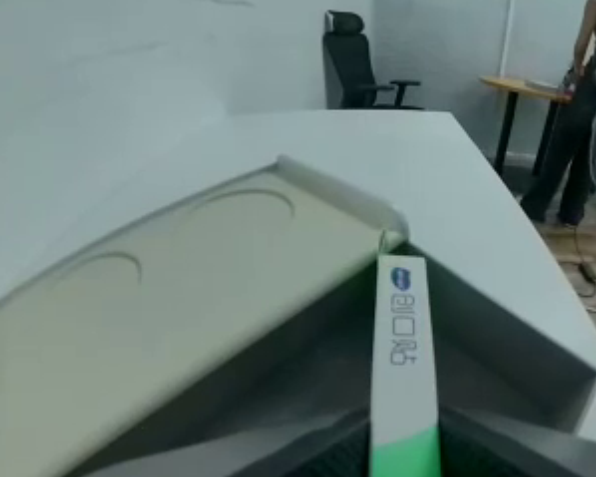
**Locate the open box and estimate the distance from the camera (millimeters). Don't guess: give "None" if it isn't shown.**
160,336, 122 mm

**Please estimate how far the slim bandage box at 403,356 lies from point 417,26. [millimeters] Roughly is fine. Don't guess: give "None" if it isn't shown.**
2463

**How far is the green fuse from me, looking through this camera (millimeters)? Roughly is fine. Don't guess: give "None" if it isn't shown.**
None

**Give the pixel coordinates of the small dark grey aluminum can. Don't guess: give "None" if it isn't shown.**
None

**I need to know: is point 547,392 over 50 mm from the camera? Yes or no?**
Yes

